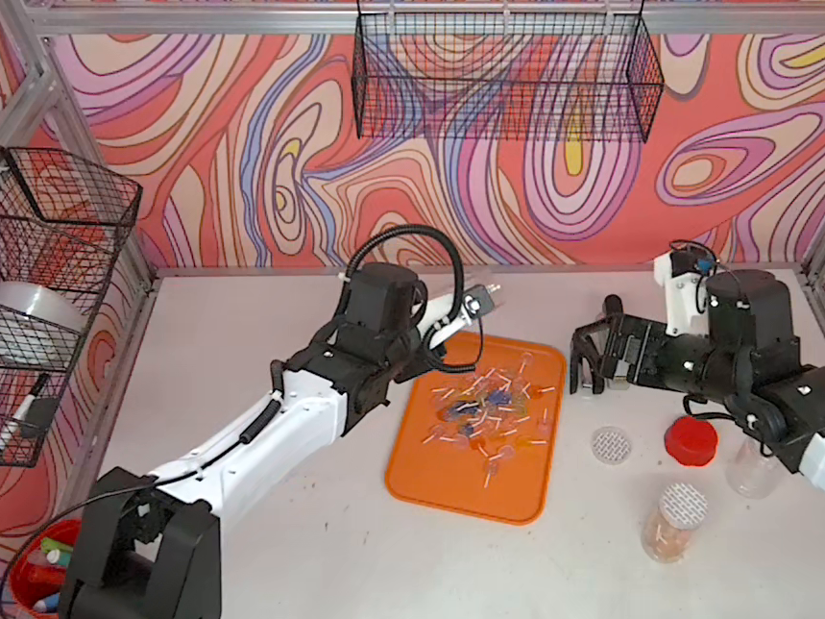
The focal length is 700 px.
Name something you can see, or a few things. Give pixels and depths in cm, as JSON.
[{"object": "black stapler", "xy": [580, 380], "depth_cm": 105.8}]
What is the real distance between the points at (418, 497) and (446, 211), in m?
0.485
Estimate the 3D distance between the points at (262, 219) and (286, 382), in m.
0.645
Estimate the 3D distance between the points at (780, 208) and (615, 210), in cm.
27.9
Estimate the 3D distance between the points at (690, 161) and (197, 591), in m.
0.963
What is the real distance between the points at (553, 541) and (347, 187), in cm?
63.1
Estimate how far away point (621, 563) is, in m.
0.904
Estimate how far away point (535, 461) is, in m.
0.993
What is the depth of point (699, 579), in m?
0.897
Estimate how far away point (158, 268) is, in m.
1.257
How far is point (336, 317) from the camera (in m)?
0.702
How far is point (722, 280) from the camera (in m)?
0.625
